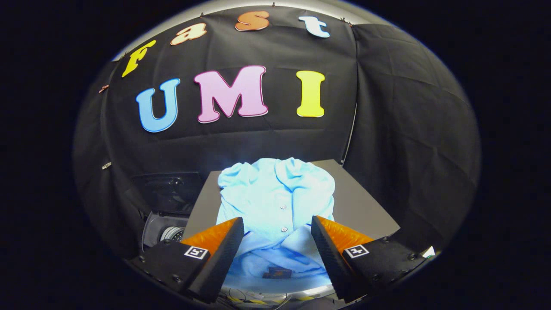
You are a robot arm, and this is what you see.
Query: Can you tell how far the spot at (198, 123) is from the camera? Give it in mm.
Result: 612
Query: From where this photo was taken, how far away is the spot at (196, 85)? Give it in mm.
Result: 509
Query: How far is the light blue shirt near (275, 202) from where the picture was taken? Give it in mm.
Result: 250
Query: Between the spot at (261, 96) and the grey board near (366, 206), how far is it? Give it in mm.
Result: 662
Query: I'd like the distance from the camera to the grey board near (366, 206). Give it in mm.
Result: 238
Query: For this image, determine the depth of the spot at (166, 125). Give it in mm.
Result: 554
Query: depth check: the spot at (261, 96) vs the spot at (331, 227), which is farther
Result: spot at (261, 96)
